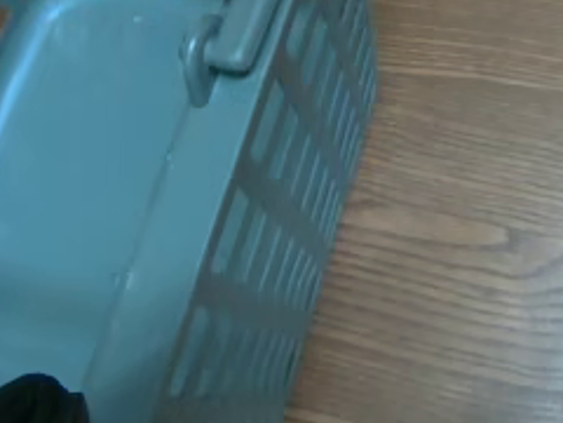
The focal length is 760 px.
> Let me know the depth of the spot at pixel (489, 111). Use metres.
0.44
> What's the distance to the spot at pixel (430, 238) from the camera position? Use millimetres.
430
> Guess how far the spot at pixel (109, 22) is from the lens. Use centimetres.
50
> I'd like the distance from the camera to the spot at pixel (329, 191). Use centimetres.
37
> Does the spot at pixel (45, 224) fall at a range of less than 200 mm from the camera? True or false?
false
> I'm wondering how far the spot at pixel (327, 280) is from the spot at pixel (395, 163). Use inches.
3
